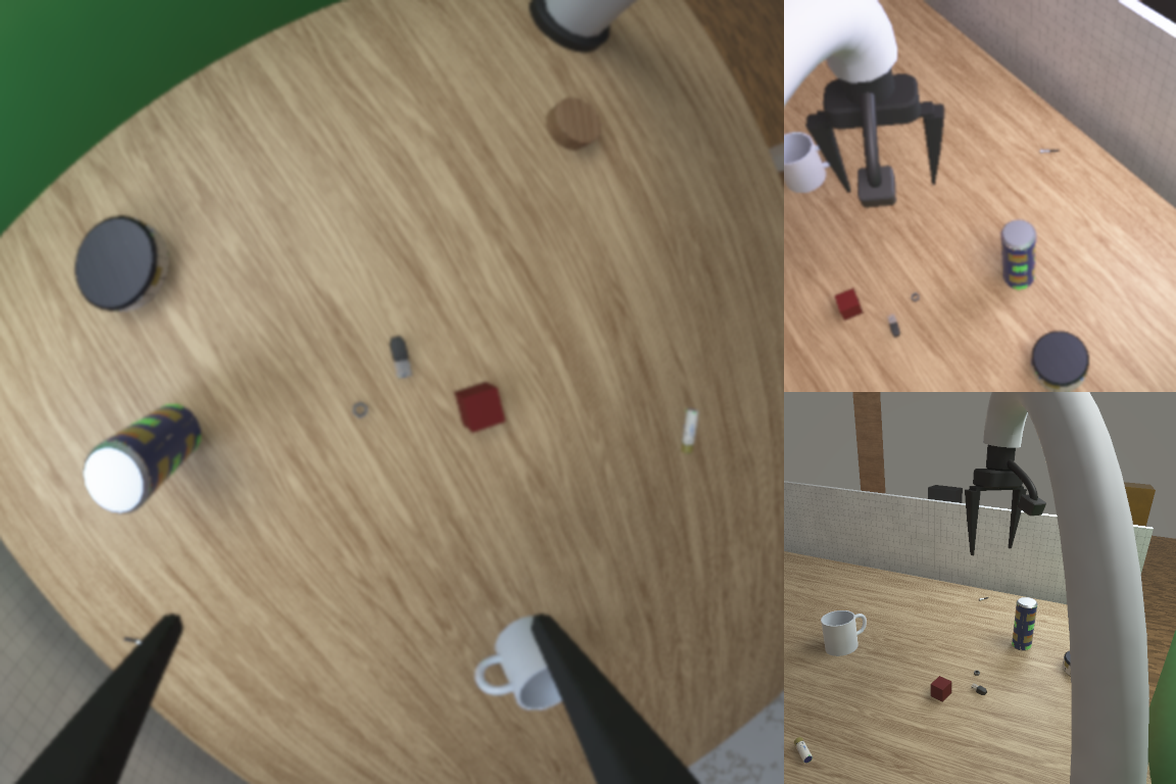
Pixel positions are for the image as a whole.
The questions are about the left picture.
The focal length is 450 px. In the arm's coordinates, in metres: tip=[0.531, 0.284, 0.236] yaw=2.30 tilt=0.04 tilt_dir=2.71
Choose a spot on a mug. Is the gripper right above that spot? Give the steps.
Mug: pixel (519, 668)
Where the gripper would land: (343, 404)
Offset right in the picture ≈ 0.185 m
Offset up in the picture ≈ -0.274 m
Picture right, in the arm's axes = (cos(yaw), sin(yaw)) = (cos(2.30), sin(2.30)) = (-0.666, 0.746)
Picture up, in the arm's axes = (-sin(yaw), cos(yaw)) = (-0.746, -0.666)
Move = offset right × picture right + offset up × picture up = 0.185 × (-0.666, 0.746) + (-0.274) × (-0.746, -0.666) = (0.081, 0.320) m
New position = tip + move = (0.531, 0.284) + (0.081, 0.320) = (0.612, 0.604) m
Distance to move = √(0.081² + 0.320²) = 0.330 m
Lined up (within 0.02 m)? 0.330 ≥ 0.02, so no
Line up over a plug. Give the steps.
Plug: pixel (400, 356)
Where the gripper would land: (343, 404)
Offset right in the picture ≈ 0.049 m
Offset up in the picture ≈ 0.043 m
Picture right, in the arm's axes = (cos(yaw), sin(yaw)) = (cos(2.30), sin(2.30)) = (-0.666, 0.746)
Picture up, in the arm's axes = (-sin(yaw), cos(yaw)) = (-0.746, -0.666)
Move = offset right × picture right + offset up × picture up = 0.049 × (-0.666, 0.746) + 0.043 × (-0.746, -0.666) = (-0.065, 0.008) m
New position = tip + move = (0.531, 0.284) + (-0.065, 0.008) = (0.466, 0.292) m
Distance to move = √((-0.065)² + 0.008²) = 0.065 m
Lined up before the move (within 0.02 m)? 0.065 ≥ 0.02, so no
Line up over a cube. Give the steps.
Cube: pixel (479, 407)
Where the gripper would land: (343, 404)
Offset right in the picture ≈ 0.116 m
Offset up in the picture ≈ 0.004 m
Picture right, in the arm's axes = (cos(yaw), sin(yaw)) = (cos(2.30), sin(2.30)) = (-0.666, 0.746)
Picture up, in the arm's axes = (-sin(yaw), cos(yaw)) = (-0.746, -0.666)
Move = offset right × picture right + offset up × picture up = 0.116 × (-0.666, 0.746) + 0.004 × (-0.746, -0.666) = (-0.080, 0.084) m
New position = tip + move = (0.531, 0.284) + (-0.080, 0.084) = (0.451, 0.368) m
Distance to move = √((-0.080)² + 0.084²) = 0.116 m
Lined up before the move (within 0.02 m)? 0.116 ≥ 0.02, so no
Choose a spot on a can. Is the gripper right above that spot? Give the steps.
Can: pixel (142, 457)
Where the gripper would land: (343, 404)
Offset right in the picture ≈ -0.136 m
Offset up in the picture ≈ -0.007 m
Picture right, in the arm's axes = (cos(yaw), sin(yaw)) = (cos(2.30), sin(2.30)) = (-0.666, 0.746)
Picture up, in the arm's axes = (-sin(yaw), cos(yaw)) = (-0.746, -0.666)
Move = offset right × picture right + offset up × picture up = -0.136 × (-0.666, 0.746) + (-0.007) × (-0.746, -0.666) = (0.096, -0.097) m
New position = tip + move = (0.531, 0.284) + (0.096, -0.097) = (0.627, 0.187) m
Distance to move = √(0.096² + (-0.097)²) = 0.136 m
Lined up (within 0.02 m)? 0.136 ≥ 0.02, so no
